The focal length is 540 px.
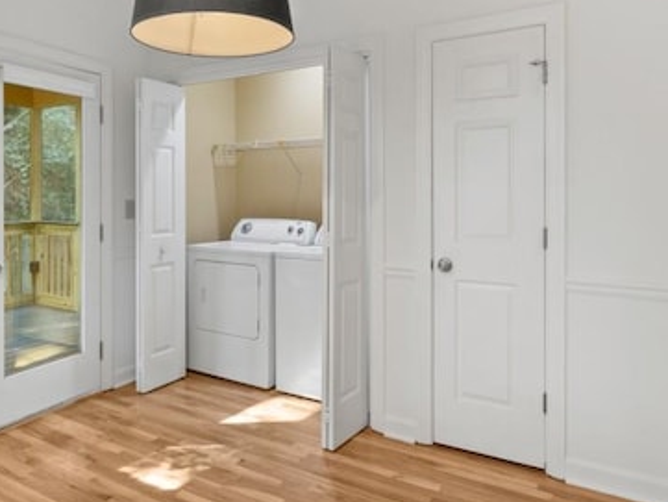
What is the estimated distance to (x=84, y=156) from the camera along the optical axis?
3287mm

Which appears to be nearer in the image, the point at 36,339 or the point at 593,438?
the point at 593,438

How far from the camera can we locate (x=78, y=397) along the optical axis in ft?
11.2

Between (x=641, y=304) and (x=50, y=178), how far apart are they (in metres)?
3.16

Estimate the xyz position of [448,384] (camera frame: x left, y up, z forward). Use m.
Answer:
(-0.58, -0.68, 2.95)

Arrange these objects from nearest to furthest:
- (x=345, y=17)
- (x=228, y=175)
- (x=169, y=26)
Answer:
(x=169, y=26)
(x=345, y=17)
(x=228, y=175)

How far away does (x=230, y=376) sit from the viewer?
12.7 ft

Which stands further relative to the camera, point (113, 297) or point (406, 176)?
point (113, 297)

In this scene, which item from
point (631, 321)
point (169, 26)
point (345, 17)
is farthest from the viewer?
point (345, 17)

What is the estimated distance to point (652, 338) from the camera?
2.50 metres

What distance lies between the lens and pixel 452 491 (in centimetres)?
255

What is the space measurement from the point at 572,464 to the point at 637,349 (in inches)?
24.1

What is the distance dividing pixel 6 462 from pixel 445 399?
7.29 feet

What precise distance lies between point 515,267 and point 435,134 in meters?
0.78

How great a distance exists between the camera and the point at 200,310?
3.96m

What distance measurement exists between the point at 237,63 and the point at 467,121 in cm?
149

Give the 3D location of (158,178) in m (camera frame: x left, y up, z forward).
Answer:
(1.20, 0.49, 3.56)

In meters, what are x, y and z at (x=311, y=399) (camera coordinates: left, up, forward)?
(0.16, -0.94, 3.59)

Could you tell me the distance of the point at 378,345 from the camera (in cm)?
313

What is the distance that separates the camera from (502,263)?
277 cm

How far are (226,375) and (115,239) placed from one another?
48.3 inches

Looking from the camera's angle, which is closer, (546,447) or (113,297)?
(546,447)

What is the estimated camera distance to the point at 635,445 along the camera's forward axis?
256 centimetres
